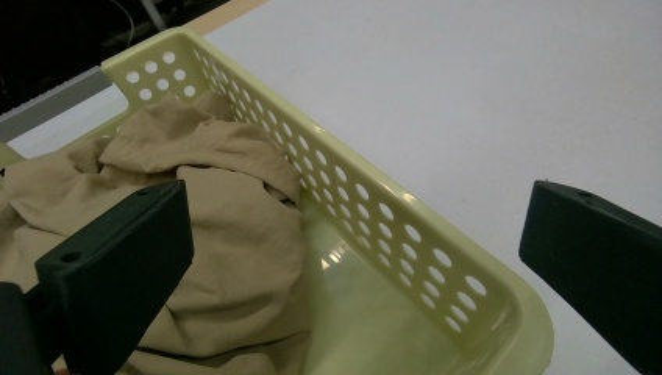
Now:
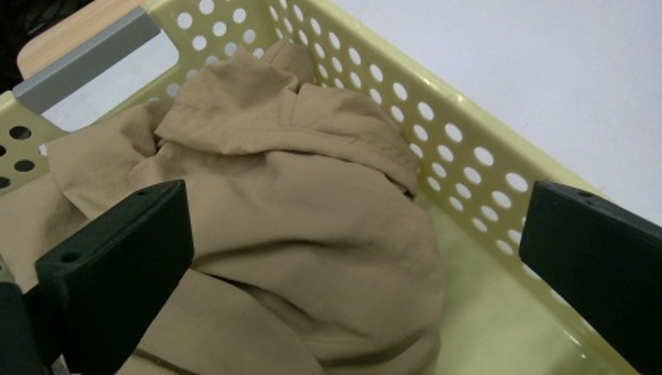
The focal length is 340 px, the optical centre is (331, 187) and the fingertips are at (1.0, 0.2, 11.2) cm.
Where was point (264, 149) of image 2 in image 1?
[174, 165]
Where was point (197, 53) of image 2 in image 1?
[144, 102]
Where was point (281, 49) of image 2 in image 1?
[206, 97]
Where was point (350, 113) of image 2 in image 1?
[244, 138]
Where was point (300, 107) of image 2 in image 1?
[207, 134]
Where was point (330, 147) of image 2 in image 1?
[222, 161]
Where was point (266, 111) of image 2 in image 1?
[185, 140]
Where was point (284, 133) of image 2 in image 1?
[192, 153]
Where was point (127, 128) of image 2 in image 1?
[73, 154]
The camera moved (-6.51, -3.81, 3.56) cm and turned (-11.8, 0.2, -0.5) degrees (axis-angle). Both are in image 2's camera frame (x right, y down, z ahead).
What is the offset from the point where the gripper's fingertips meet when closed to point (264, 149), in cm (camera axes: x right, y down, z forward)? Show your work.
Same point in image 1: (174, 165)
Lens distortion: small
Corrected for the turn = (174, 165) rotated by (11.8, -0.2, 0.5) degrees = (167, 91)
Shift in x = 167 - 264 = -97 px
Pixels from centre = 167 - 331 = -164 px
Depth = (focal length · move right - pixels from centre · move ahead) / shift = (340 · (-6.51) - (-164) · 3.56) / (-97) = (-2213.4 - (-583.84)) / (-97) = -1629.56 / (-97) = 16.8 cm
Right of the camera = (x - centre x) · depth / focal length = (264 - 331) · 16.8 / 340 = -3.3 cm
Down from the camera = (y - centre y) · depth / focal length = (149 - 187) · 16.8 / 340 = -1.9 cm
Offset = (right, down, depth) - fingertips = (-3.3, -1.9, 16.8) - (1.0, 0.2, 11.2) = (-4.3, -2.1, 5.6) cm
Between the fingers? no
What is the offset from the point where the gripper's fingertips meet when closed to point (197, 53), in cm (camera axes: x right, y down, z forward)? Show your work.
Same point in image 1: (144, 102)
Lens distortion: small
Corrected for the turn = (144, 102) rotated by (11.8, -0.2, 0.5) degrees = (129, 20)
Shift in x = 129 - 197 = -68 px
Pixels from centre = 129 - 331 = -202 px
Depth = (focal length · move right - pixels from centre · move ahead) / shift = (340 · (-6.51) - (-202) · 3.56) / (-68) = (-2213.4 - (-719.12)) / (-68) = -1494.28 / (-68) = 22.0 cm
Right of the camera = (x - centre x) · depth / focal length = (197 - 331) · 22.0 / 340 = -8.7 cm
Down from the camera = (y - centre y) · depth / focal length = (53 - 187) · 22.0 / 340 = -8.7 cm
Offset = (right, down, depth) - fingertips = (-8.7, -8.7, 22.0) - (1.0, 0.2, 11.2) = (-9.7, -8.9, 10.8) cm
Between the fingers? no
